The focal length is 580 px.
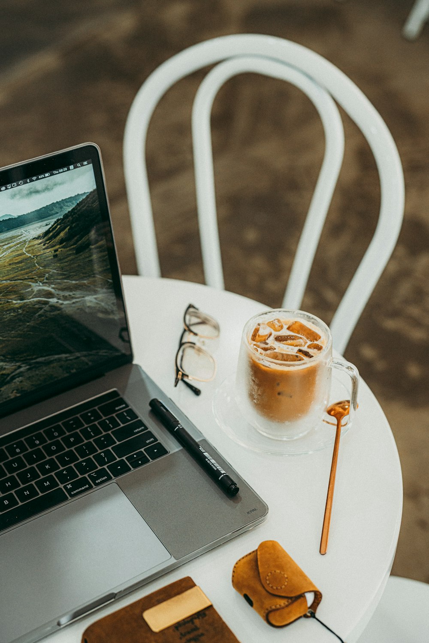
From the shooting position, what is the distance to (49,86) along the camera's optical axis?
2.59 metres

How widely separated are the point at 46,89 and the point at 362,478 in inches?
97.0

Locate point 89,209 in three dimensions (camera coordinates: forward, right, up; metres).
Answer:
(0.62, -0.13, 0.12)

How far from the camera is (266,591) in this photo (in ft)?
1.66

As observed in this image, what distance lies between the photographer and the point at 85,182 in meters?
0.60

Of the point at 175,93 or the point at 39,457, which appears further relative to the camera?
the point at 175,93

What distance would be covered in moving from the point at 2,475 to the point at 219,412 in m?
0.26

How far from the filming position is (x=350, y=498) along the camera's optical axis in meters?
0.62

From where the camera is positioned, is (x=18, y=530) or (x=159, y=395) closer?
(x=18, y=530)

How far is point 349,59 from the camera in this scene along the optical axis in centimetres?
285

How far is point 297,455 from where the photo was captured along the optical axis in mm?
661

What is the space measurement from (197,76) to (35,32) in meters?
0.76

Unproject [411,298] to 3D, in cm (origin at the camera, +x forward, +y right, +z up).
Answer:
(202, 68, 8)

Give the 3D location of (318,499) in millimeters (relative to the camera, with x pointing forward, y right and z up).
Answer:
(616, 111, -189)

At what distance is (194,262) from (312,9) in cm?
178

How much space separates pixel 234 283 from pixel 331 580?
152cm

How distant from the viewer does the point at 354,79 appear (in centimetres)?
276

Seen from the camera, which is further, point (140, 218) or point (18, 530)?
point (140, 218)

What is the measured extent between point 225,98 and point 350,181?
2.29 ft

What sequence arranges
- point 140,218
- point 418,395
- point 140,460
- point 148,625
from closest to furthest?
point 148,625 < point 140,460 < point 140,218 < point 418,395

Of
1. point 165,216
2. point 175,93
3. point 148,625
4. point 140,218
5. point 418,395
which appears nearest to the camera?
point 148,625

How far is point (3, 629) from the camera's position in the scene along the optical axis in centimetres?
49

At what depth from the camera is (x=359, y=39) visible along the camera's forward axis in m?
2.94
